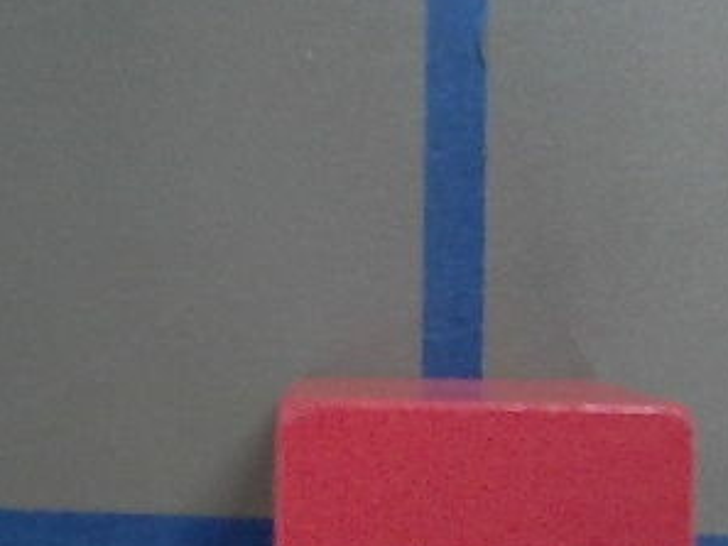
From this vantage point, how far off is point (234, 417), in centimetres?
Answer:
18.6 cm.
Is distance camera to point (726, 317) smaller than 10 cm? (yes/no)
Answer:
No.
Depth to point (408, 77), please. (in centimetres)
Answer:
18.8 cm.
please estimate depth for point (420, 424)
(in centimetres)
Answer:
13.8 cm.
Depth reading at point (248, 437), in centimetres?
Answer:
18.6 cm.
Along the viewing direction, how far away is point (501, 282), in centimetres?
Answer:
18.7 cm.
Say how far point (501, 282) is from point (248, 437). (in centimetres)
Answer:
4.9 cm.
